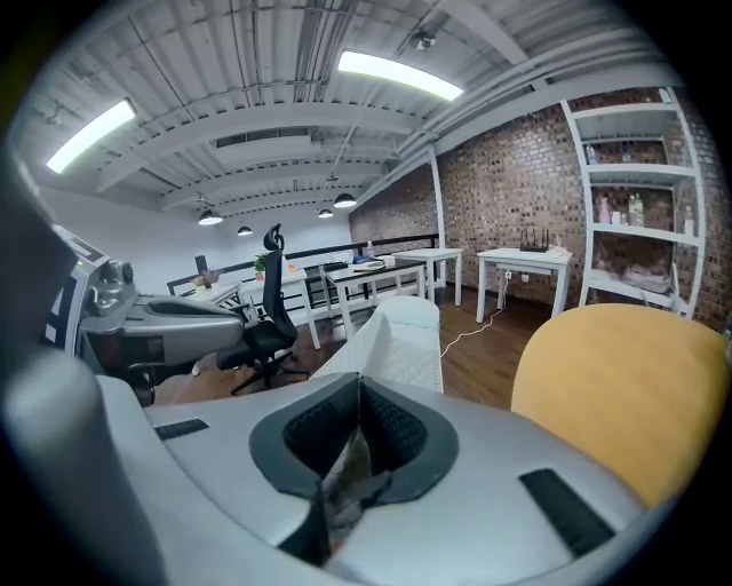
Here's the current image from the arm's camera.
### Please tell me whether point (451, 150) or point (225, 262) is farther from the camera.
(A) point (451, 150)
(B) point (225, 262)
(B)

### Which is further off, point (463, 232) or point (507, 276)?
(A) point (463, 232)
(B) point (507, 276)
(A)

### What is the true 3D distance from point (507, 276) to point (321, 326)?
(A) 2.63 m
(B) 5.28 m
(A)

